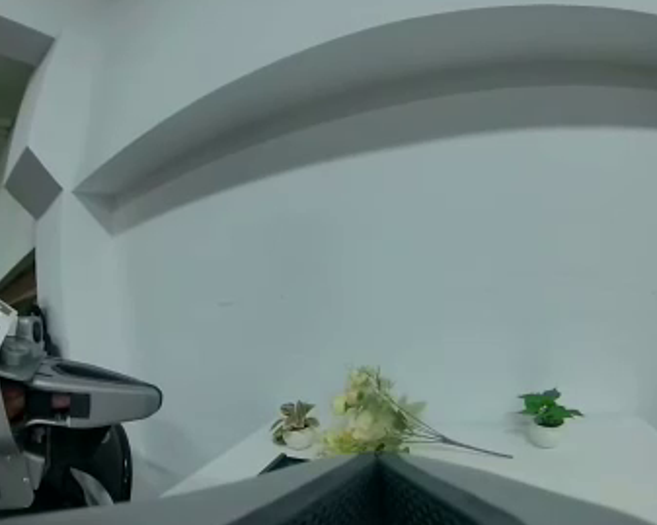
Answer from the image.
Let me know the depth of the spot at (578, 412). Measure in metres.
about 0.306 m
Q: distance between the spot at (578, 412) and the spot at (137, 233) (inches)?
about 48.2 in
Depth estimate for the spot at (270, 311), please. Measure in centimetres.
about 67.6 cm
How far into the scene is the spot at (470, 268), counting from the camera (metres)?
about 0.490 m
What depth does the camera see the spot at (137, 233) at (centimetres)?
about 93.3 cm
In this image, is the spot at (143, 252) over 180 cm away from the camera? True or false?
false
